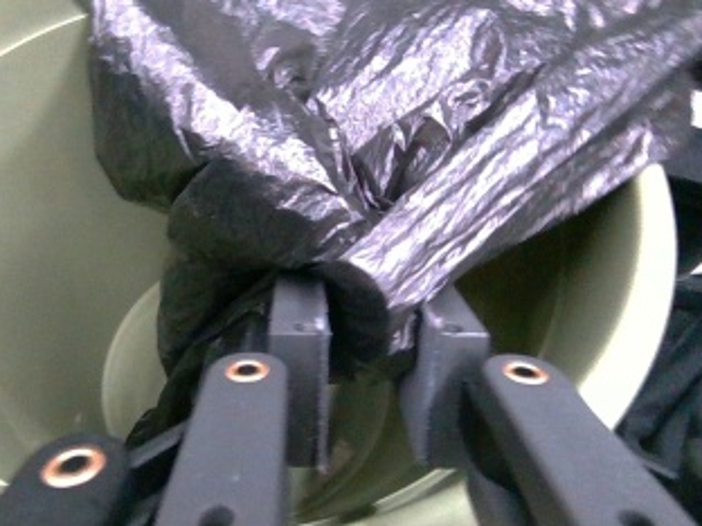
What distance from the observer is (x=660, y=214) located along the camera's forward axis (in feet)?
0.386

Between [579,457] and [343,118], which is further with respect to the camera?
[343,118]

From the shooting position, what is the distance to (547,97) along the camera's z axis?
0.332 feet

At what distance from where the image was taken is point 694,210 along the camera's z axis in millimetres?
492

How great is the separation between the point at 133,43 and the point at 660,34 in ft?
0.396

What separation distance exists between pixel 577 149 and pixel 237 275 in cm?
7.7

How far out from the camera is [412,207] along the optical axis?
0.091 metres

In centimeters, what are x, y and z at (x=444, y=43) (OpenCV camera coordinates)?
(2.2, -5.2, 11.6)

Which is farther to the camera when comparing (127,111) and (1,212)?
(1,212)

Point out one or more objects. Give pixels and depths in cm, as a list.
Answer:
- bag (376, 160): 9.7 cm

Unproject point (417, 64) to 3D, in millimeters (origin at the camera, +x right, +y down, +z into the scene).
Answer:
(15, -45, 111)

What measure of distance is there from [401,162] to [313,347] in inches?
1.66

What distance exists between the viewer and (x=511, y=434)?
2.43 inches

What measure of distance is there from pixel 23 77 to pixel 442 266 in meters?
0.169

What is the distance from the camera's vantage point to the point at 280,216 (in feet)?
0.296

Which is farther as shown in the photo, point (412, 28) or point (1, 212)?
point (1, 212)

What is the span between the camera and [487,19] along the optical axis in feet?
0.406

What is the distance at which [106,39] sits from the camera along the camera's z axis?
0.112 metres
